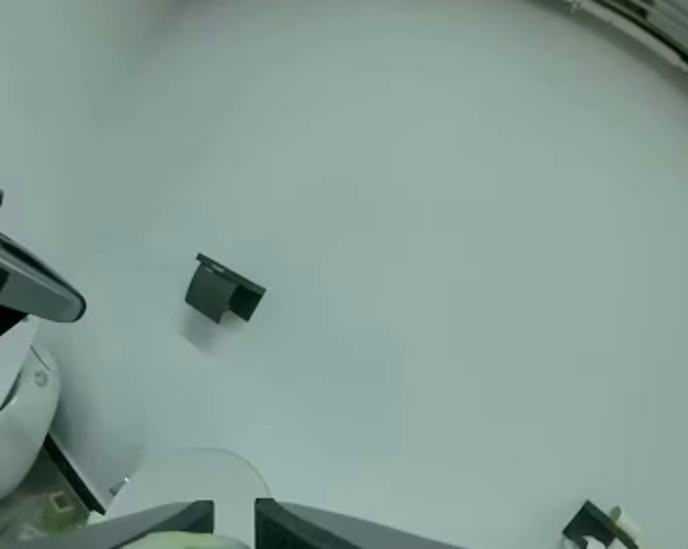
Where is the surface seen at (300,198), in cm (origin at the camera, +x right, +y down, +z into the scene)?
(-11.1, -20.8, 82.5)

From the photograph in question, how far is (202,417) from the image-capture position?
2.233 ft

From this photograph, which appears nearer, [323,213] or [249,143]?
[323,213]

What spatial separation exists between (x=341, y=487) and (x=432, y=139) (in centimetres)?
89.9

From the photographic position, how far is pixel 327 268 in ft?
2.502

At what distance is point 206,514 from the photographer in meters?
0.069

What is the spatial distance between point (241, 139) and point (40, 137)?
0.989 meters

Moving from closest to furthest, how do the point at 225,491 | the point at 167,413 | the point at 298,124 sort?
the point at 225,491, the point at 167,413, the point at 298,124

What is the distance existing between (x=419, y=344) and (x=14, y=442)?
1129 mm

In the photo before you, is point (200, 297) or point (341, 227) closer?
point (200, 297)

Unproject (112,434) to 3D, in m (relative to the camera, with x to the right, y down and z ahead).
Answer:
(-0.758, 0.519, 0.685)

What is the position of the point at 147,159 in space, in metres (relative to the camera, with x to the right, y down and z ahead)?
(-0.688, -0.482, 0.966)

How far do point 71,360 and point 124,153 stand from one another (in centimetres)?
89.0

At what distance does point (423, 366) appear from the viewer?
67.3 centimetres

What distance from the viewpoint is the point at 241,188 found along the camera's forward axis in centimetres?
86.0

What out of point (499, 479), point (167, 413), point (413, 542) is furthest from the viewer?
point (167, 413)

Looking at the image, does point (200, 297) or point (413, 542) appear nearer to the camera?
point (413, 542)

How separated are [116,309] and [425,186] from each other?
1009mm

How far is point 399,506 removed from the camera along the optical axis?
57.8cm

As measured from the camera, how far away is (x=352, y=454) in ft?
2.050

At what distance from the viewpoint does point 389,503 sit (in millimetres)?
583

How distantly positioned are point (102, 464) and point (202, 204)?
0.991 m

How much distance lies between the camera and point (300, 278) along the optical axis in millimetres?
765
